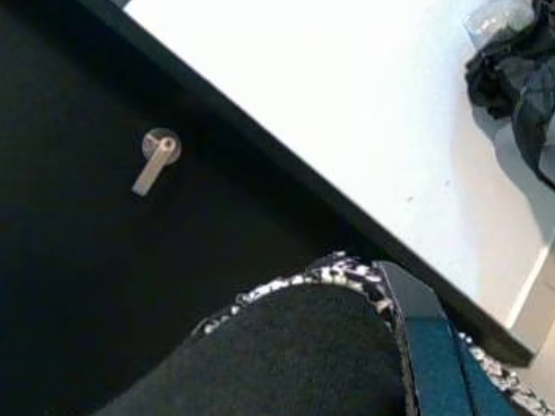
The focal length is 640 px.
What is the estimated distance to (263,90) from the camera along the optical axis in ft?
3.631

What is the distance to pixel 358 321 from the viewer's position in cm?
9.7

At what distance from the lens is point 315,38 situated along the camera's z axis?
1151 mm

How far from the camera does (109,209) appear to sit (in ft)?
3.341

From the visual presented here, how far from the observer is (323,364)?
8.7 centimetres

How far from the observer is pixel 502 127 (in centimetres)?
126.1

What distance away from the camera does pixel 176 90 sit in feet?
3.469

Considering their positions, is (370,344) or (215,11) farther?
(215,11)

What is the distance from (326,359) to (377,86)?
3.728ft

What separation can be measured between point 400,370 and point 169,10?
1055mm

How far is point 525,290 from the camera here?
1238mm

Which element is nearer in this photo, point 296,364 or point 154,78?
point 296,364

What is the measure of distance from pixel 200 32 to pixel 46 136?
30.2 cm

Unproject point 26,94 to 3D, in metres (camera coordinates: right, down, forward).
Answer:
(-0.380, -0.173, 0.987)

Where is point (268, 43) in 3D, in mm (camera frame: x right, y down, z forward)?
(-16, -288, 1120)

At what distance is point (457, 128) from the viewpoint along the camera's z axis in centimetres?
123.0

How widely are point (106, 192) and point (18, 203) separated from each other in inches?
5.05

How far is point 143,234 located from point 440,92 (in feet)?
2.044

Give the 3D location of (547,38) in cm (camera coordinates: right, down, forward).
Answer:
(47.2, -29.5, 109.1)

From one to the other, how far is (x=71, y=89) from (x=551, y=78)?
0.793 meters
